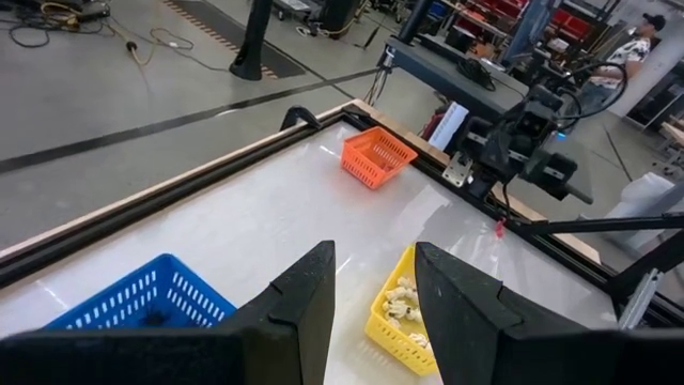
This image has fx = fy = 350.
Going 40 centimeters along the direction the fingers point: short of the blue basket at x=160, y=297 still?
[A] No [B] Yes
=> A
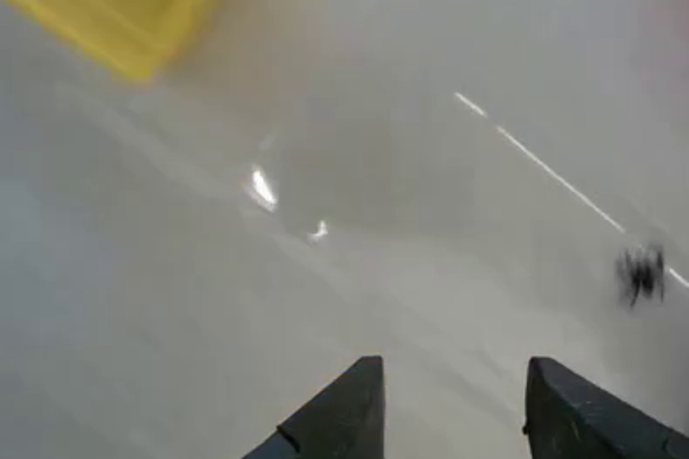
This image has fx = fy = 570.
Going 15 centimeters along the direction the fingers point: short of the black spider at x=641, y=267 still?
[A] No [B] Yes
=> B
